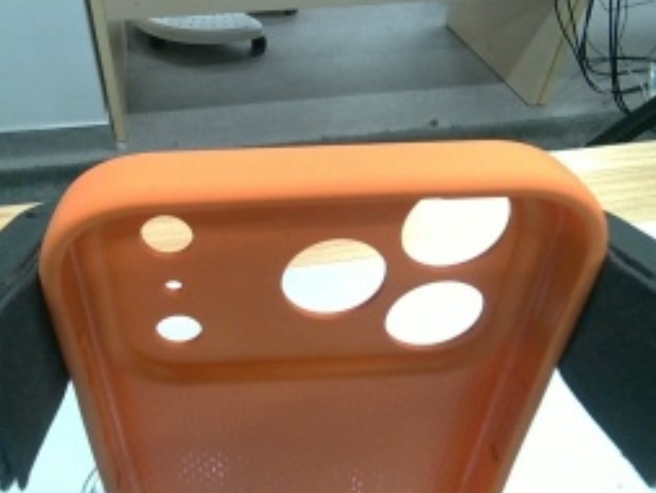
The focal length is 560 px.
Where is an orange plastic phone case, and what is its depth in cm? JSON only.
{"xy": [278, 406], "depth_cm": 9.6}
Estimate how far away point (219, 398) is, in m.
0.095
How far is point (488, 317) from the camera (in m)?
0.089
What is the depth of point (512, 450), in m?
0.096
